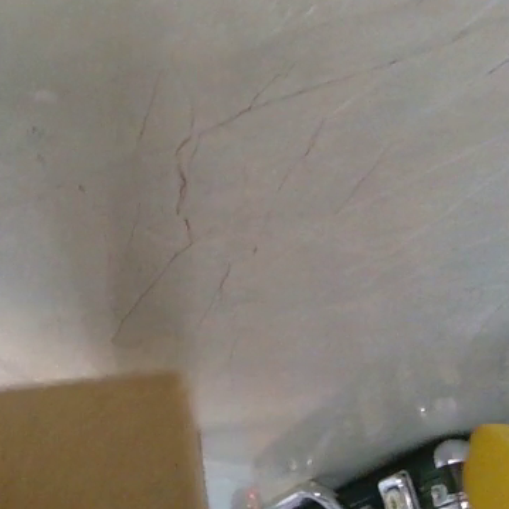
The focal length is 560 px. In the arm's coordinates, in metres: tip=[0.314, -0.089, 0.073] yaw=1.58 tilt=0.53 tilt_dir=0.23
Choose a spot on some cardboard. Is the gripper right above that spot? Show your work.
Cardboard: at (78, 475)
Going straight down, the gripper lands at: (193, 455)
Gap right in the image ≈ -0.019 m
Gap up in the image ≈ -0.001 m
Image right, in the arm's axes = (cos(yaw), sin(yaw)) = (cos(1.58), sin(1.58)) = (-0.009, 1.000)
Image up, in the arm's axes = (-sin(yaw), cos(yaw)) = (-1.000, -0.009)
Move = gap right × image right + gap up × image up = -0.019 × (-0.009, 1.000) + (-0.001) × (-1.000, -0.009) = (0.001, -0.019) m
New position = tip + move = (0.314, -0.089) + (0.001, -0.019) = (0.315, -0.108) m
Distance to move = √(0.001² + (-0.019)²) = 0.019 m
Lined up (within 0.02 m)? 0.019 < 0.02, so yes
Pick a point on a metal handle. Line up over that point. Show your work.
Metal handle: at (312, 491)
Going straight down, the gripper lands at: (193, 455)
Gap right in the image ≈ 0.087 m
Gap up in the image ≈ -0.310 m
Image right, in the arm's axes = (cos(yaw), sin(yaw)) = (cos(1.58), sin(1.58)) = (-0.009, 1.000)
Image up, in the arm's axes = (-sin(yaw), cos(yaw)) = (-1.000, -0.009)
Move = gap right × image right + gap up × image up = 0.087 × (-0.009, 1.000) + (-0.310) × (-1.000, -0.009) = (0.309, 0.090) m
New position = tip + move = (0.314, -0.089) + (0.309, 0.090) = (0.623, 0.001) m
Distance to move = √(0.309² + 0.090²) = 0.322 m
Lined up before moving (within 0.02 m)? 0.322 ≥ 0.02, so no
